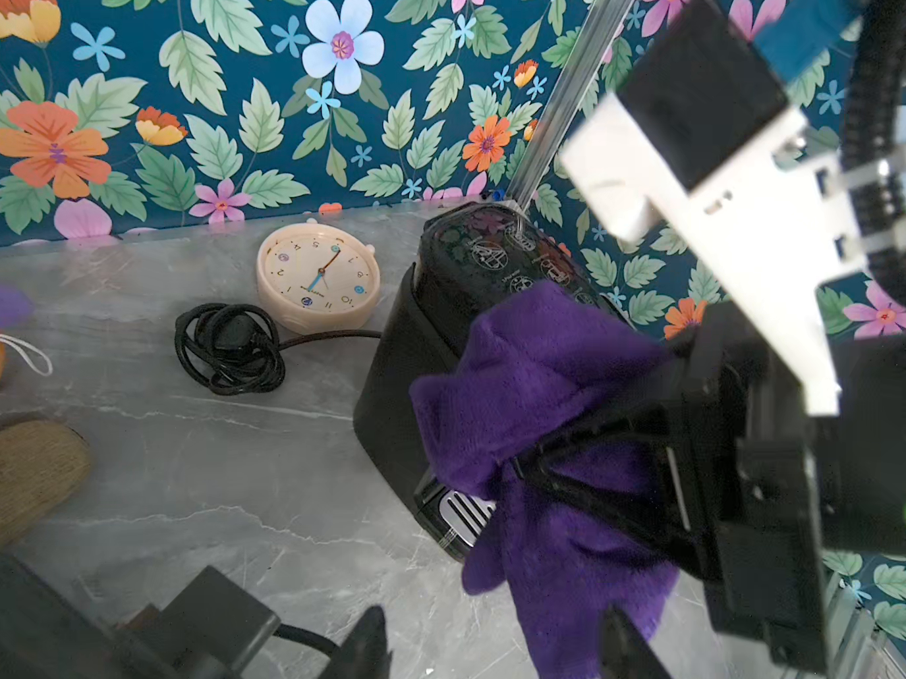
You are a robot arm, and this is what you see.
To line the gripper up with the purple cloth at (551,357) in its own frame, it must move 2.5 cm up.
